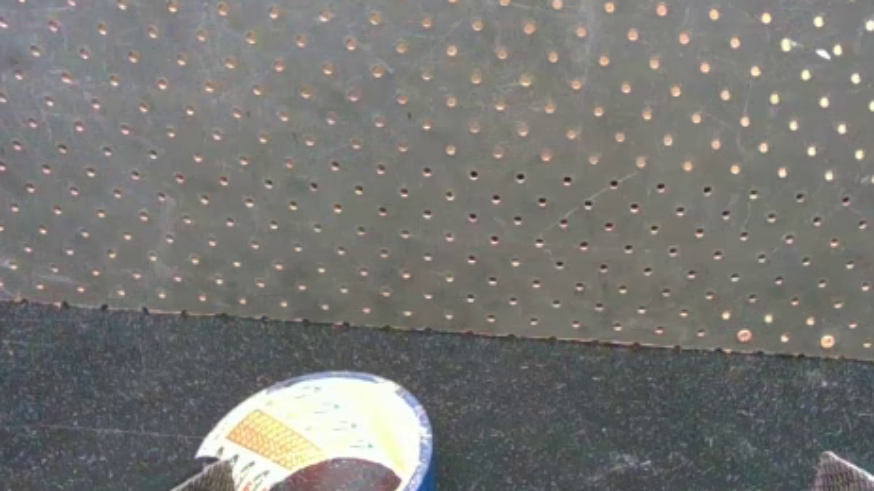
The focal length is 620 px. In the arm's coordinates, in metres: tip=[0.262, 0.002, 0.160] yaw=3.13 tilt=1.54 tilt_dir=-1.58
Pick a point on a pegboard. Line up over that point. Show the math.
Pegboard: at (682, 155)
Spot straight below the gripper: below the picture
Error right in the picture ≈ 0.081 m
Error up in the picture ≈ 0.253 m
Picture right, in the arm's axes = (cos(yaw), sin(yaw)) = (cos(3.13), sin(3.13)) = (-1.000, 0.012)
Picture up, in the arm's axes = (-sin(yaw), cos(yaw)) = (-0.012, -1.000)
Move = error right × picture right + error up × picture up = 0.081 × (-1.000, 0.012) + 0.253 × (-0.012, -1.000) = (-0.084, -0.252) m
New position = tip + move = (0.262, 0.002) + (-0.084, -0.252) = (0.178, -0.250) m
Distance to move = √((-0.084)² + (-0.252)²) = 0.266 m
Lined up to begin with (within 0.02 m)? 0.266 ≥ 0.02, so no
